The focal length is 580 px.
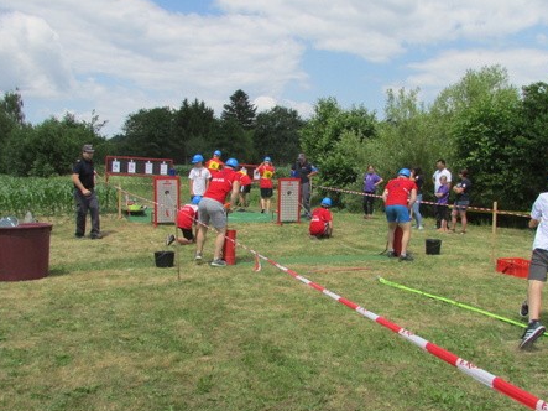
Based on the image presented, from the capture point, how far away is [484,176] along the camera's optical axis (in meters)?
19.2

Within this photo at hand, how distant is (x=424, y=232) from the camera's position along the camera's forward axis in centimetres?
1577

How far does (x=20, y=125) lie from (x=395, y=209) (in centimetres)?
5916

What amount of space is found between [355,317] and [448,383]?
198 cm

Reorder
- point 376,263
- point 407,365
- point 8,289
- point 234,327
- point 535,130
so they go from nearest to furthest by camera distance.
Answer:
point 407,365 → point 234,327 → point 8,289 → point 376,263 → point 535,130

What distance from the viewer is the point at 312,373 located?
15.9ft

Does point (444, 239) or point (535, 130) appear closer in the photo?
point (444, 239)

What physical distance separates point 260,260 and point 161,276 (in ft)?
6.97

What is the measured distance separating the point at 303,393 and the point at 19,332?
324 centimetres

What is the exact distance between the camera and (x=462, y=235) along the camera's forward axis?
1517cm

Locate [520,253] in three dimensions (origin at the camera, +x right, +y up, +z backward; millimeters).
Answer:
(5361, -1037, -12442)

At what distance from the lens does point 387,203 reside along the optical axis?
414 inches

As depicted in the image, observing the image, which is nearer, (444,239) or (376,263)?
(376,263)

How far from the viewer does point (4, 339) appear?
228 inches

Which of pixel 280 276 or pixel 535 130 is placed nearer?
pixel 280 276

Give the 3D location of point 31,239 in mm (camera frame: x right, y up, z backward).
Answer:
(-3503, -497, -8582)

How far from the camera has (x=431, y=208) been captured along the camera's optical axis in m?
21.1

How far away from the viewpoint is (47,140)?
4924cm

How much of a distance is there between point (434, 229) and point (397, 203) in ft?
21.8

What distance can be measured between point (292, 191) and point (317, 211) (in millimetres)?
2679

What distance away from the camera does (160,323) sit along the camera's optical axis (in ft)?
20.9

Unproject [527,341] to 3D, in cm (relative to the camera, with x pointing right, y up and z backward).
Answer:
(240, -128, -538)

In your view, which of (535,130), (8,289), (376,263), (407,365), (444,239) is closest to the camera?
(407,365)
